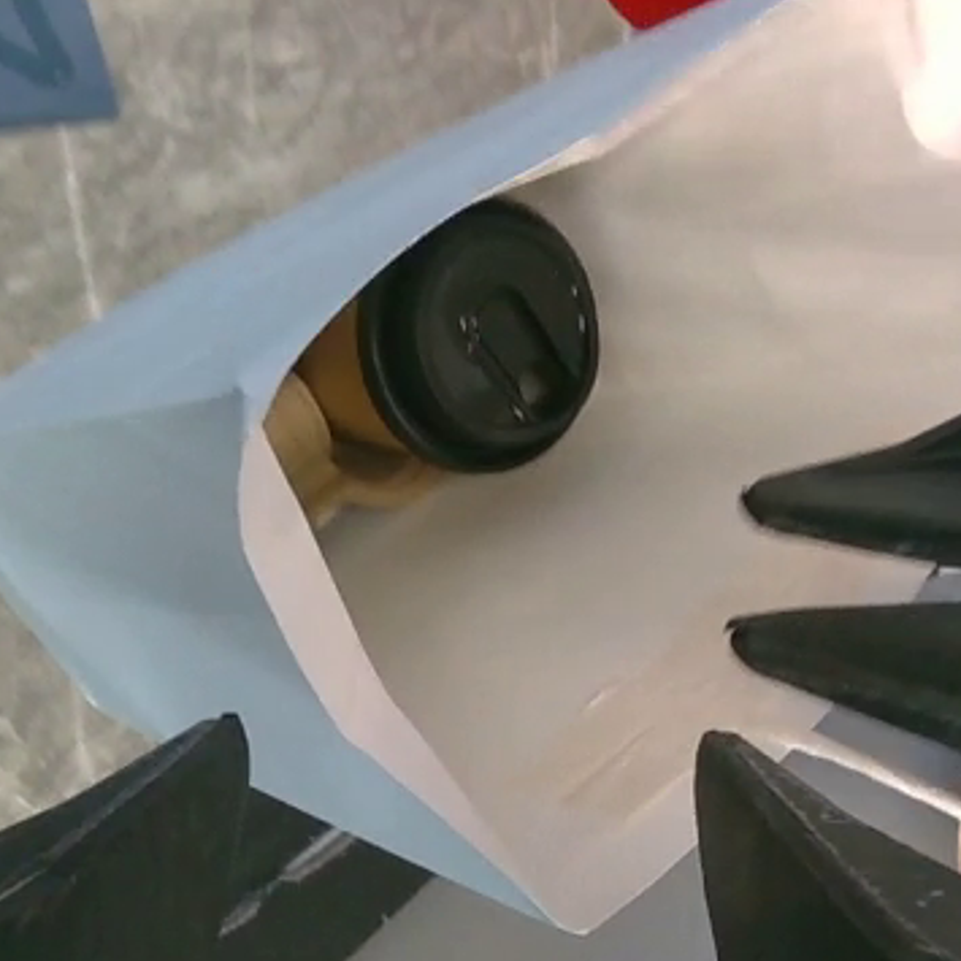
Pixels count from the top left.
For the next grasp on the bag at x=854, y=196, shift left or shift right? Right
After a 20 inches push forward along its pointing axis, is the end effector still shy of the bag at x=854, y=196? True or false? False
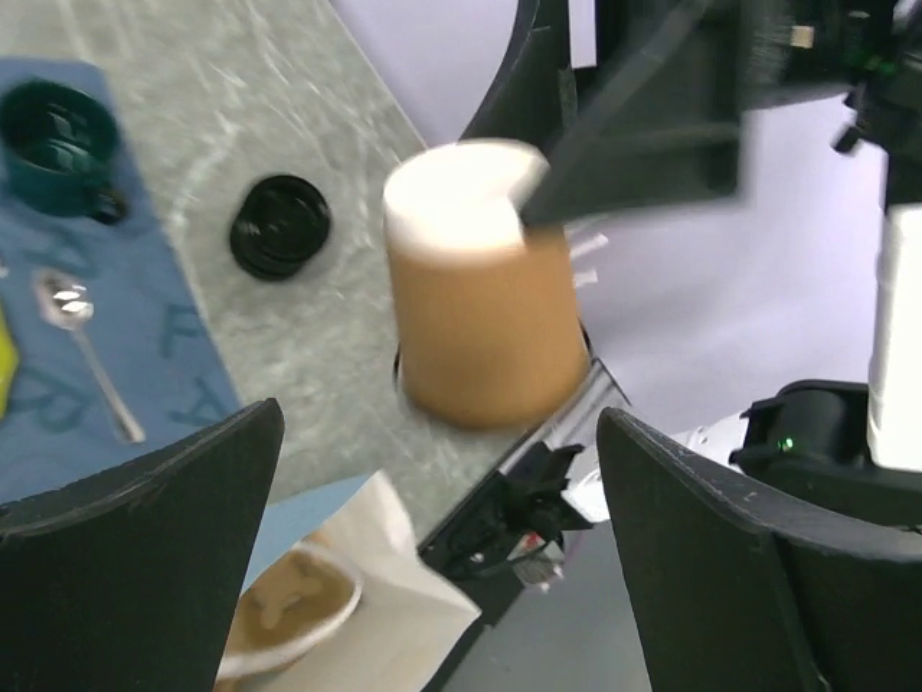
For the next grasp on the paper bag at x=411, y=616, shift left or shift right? Left
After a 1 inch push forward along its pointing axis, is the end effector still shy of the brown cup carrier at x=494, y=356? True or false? True
